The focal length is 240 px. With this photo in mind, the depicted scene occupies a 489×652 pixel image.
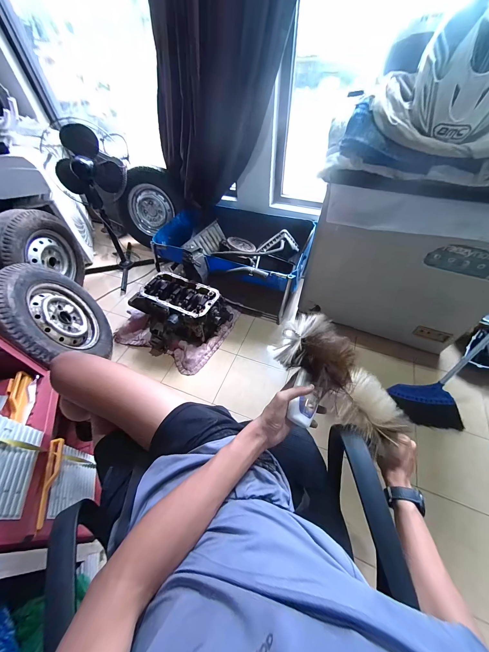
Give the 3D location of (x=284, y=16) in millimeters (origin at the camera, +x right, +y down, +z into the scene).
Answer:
(178, -1371, 1075)

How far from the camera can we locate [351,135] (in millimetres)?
759

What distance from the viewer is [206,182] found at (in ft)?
5.249

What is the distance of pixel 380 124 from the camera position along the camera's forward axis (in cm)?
72.6

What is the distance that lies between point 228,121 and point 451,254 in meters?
1.290

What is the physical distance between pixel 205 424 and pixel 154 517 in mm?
188

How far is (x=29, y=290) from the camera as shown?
1087mm

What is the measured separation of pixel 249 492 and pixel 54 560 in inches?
13.99

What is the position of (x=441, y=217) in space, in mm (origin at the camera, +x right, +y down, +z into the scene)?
(683, -375, 843)

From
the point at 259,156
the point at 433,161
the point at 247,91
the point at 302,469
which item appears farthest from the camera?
the point at 259,156

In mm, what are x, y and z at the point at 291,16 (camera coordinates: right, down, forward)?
(207, -1380, 1081)

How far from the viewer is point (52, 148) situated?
167.5cm

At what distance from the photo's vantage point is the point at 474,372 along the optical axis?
1.264 metres

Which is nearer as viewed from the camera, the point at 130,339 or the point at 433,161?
the point at 433,161

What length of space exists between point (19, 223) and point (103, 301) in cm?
61.8

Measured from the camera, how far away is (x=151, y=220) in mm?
2006

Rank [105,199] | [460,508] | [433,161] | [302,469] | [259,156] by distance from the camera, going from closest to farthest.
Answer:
[302,469], [433,161], [460,508], [259,156], [105,199]

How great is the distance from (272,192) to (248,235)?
346 millimetres

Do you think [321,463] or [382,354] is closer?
[321,463]

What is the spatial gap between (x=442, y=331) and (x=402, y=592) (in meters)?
1.231

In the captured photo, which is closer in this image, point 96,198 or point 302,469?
point 302,469

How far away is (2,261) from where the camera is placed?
1307 mm

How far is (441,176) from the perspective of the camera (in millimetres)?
728
